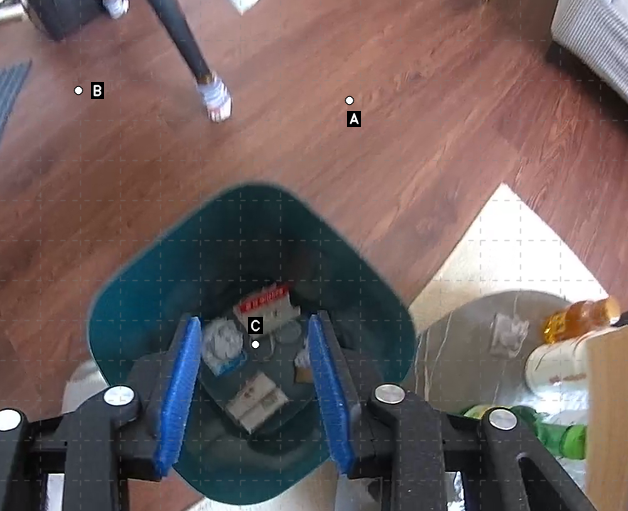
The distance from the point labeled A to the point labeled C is 0.50 m.
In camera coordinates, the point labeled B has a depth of 0.70 m.
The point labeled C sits 0.54 m from the camera.
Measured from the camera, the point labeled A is 0.73 m away.
